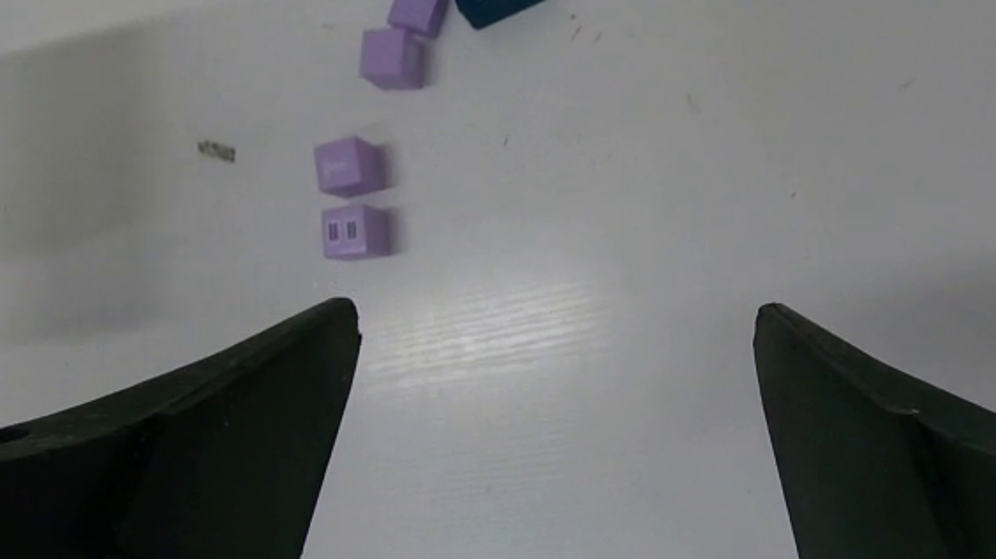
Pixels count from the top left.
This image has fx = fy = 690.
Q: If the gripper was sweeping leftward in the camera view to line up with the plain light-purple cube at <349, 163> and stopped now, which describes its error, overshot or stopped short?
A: stopped short
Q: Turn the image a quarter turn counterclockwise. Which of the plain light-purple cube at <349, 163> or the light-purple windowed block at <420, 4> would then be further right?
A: the plain light-purple cube
